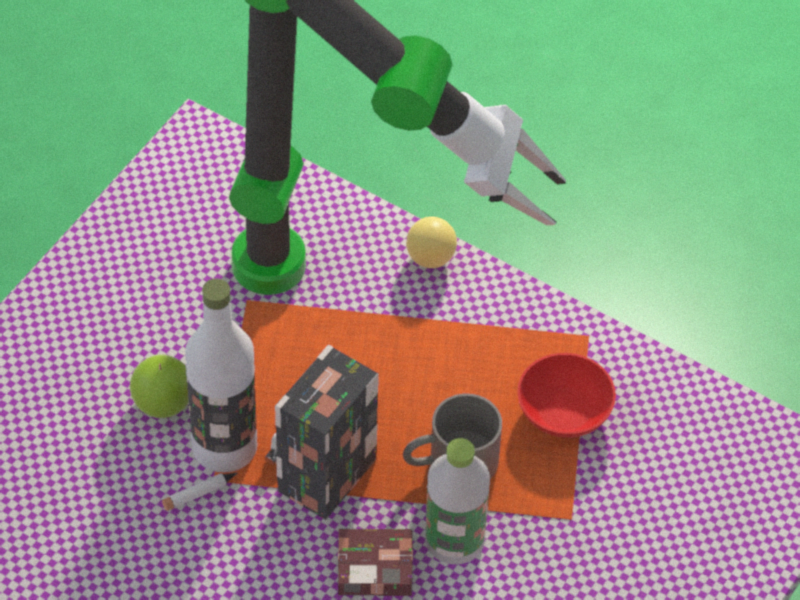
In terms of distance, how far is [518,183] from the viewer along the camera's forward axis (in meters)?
4.699

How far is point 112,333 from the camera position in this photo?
339.6 cm

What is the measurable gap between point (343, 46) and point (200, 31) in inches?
75.54

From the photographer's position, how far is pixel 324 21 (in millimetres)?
2996

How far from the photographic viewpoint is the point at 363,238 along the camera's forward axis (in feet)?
11.448

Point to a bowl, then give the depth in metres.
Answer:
[566, 394], 3.349 metres

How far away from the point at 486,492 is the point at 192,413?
35.1 centimetres

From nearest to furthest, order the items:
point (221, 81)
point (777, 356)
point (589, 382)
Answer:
1. point (589, 382)
2. point (777, 356)
3. point (221, 81)

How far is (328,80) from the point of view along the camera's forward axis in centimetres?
482.6

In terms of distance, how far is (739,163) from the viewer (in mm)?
4734

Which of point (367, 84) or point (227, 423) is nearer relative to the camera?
point (227, 423)

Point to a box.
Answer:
[375,562]

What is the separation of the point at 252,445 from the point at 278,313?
0.692 feet

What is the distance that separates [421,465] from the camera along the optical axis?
3.267 meters

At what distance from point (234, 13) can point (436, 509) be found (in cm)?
194.4

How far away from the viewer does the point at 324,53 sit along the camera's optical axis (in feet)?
15.952

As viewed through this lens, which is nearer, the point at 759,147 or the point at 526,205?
the point at 526,205

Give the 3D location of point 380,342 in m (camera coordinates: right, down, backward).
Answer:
(-0.023, 0.051, -3.394)

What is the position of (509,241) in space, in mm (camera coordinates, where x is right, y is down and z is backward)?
(178, -95, -4627)
